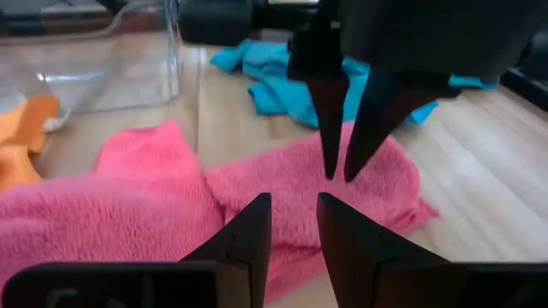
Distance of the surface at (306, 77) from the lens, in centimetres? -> 13.5 centimetres
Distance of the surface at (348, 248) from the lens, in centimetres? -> 7.6 centimetres
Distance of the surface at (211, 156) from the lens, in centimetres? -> 25.1 centimetres
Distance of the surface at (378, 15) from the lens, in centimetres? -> 8.2 centimetres
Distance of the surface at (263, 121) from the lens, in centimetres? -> 29.2 centimetres
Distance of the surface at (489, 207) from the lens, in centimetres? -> 21.3 centimetres
